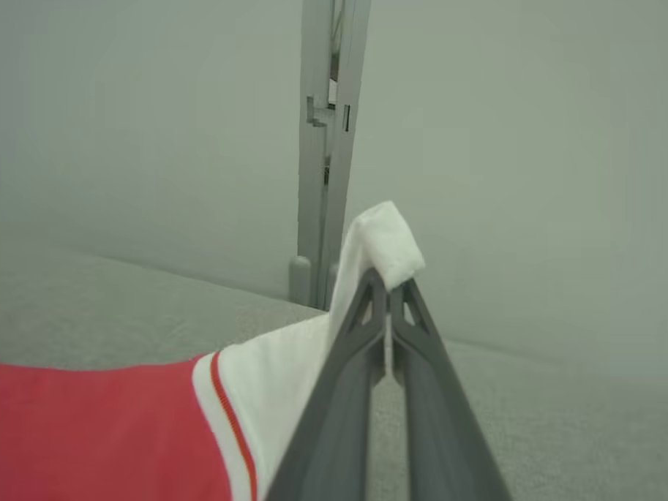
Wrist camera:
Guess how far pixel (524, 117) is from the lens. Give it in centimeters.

43.9 cm

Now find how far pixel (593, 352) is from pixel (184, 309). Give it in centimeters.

64.2 cm

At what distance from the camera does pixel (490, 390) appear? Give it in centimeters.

28.1 cm

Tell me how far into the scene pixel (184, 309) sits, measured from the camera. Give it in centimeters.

33.7 cm

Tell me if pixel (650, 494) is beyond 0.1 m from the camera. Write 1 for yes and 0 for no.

1

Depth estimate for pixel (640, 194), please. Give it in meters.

0.443 m

